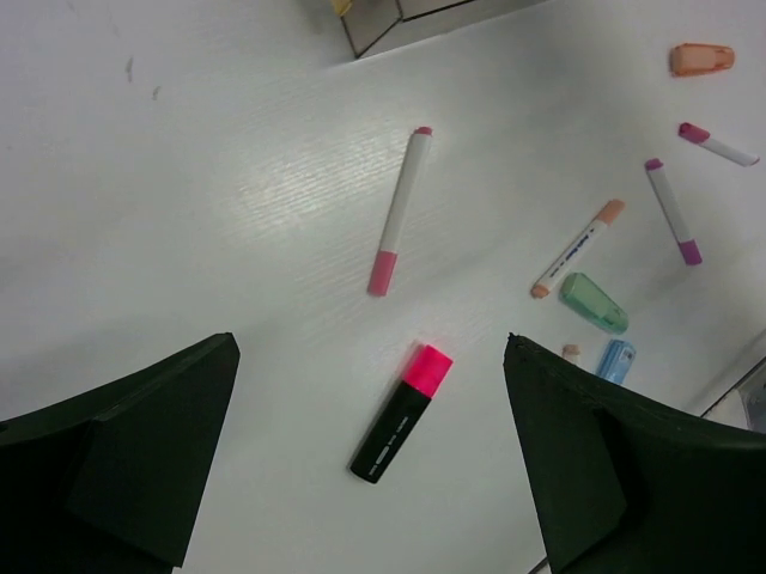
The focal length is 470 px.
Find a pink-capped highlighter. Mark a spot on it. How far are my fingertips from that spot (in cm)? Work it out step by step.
Where the fingertips would meet: pixel (366, 346), depth: about 14.9 cm
Pink-capped highlighter: pixel (413, 164), depth: about 32.9 cm
Forward = object depth - fingertip depth = 32.9 - 14.9 = 18.0 cm
Right of the fingertips: about 2.5 cm
Down from the fingertips: about -10.5 cm
Total distance = sqrt(forward^2 + right^2 + down^2) = sqrt(18.0^2 + 2.5^2 + (-10.5)^2) = 21.0 cm
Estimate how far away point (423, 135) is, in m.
0.328
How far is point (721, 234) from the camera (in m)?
0.495
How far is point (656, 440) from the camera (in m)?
0.066
